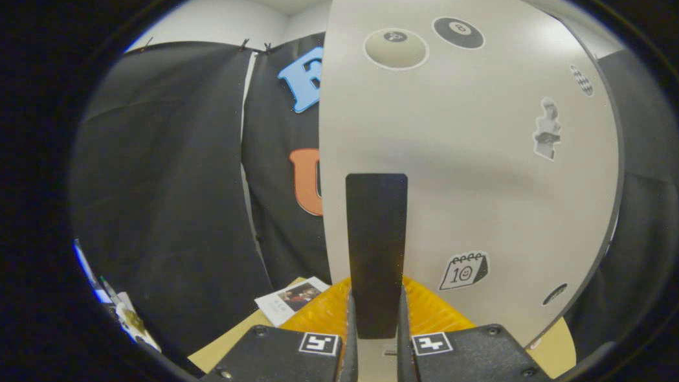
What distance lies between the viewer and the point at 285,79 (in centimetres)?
92.0

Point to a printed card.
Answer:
[291,299]

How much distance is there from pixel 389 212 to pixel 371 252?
0.085 feet

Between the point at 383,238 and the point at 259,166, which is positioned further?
the point at 259,166

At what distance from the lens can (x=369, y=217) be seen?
0.327 feet

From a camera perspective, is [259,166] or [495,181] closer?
[495,181]

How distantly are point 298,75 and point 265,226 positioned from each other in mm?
902

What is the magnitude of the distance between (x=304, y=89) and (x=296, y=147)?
335 millimetres

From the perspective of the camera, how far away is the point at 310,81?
867mm

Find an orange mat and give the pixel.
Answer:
[322,311]

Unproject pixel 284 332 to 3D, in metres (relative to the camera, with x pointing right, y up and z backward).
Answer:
(-0.023, -0.059, -0.057)

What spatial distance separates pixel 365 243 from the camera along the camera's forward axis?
101mm

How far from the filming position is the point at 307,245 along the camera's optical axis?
0.950 metres

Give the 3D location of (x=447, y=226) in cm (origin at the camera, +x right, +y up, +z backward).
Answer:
(8.5, -3.3, -14.8)

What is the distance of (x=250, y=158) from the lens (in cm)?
103.0

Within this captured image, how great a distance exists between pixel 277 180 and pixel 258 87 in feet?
2.115

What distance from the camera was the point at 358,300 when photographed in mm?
103

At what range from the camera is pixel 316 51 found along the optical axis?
83.5cm

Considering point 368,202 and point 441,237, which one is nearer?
point 368,202

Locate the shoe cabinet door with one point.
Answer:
(471, 155)
